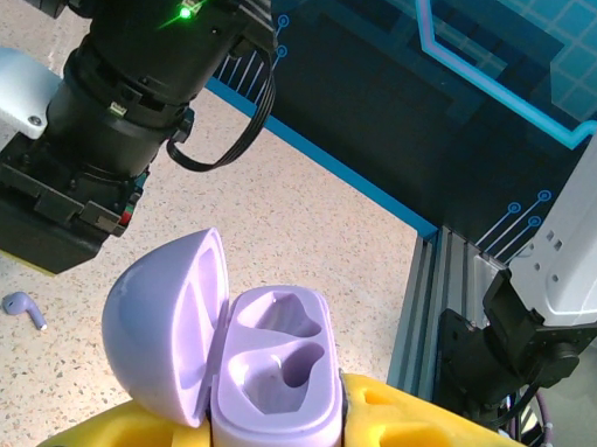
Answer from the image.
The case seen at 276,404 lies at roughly 7.4 centimetres from the camera.
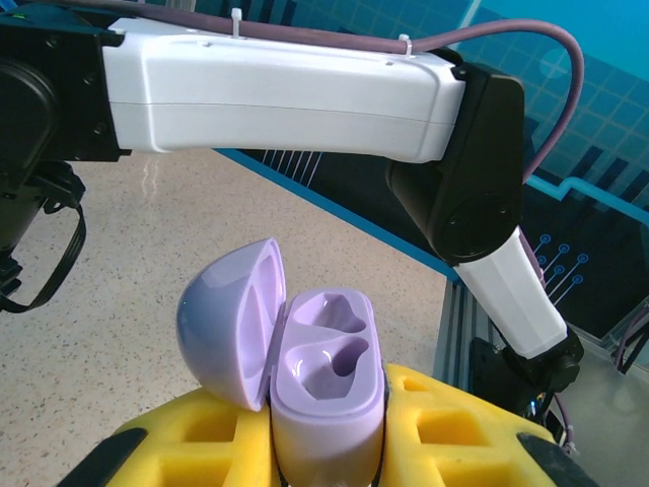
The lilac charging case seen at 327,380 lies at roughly 7.6 centimetres from the camera.
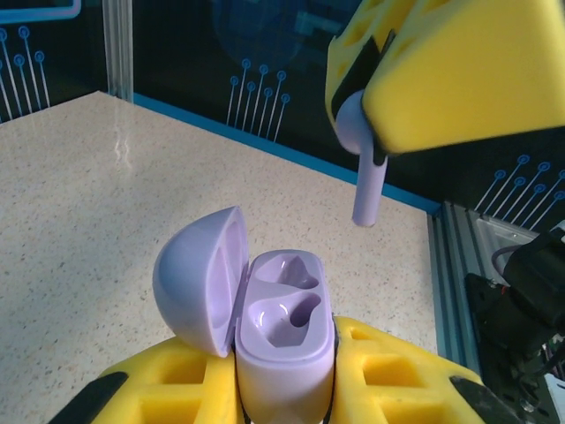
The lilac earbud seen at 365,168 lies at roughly 8.0 centimetres from the camera.
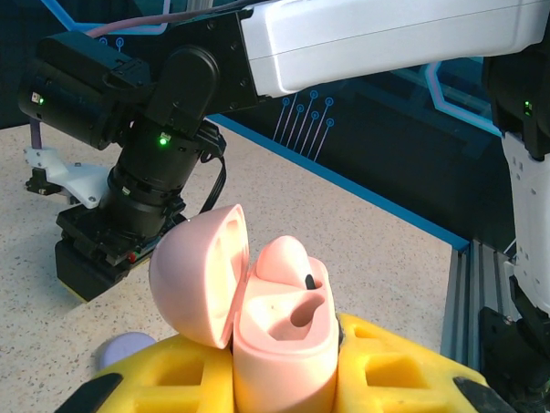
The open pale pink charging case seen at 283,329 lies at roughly 7.2 centimetres from the camera.
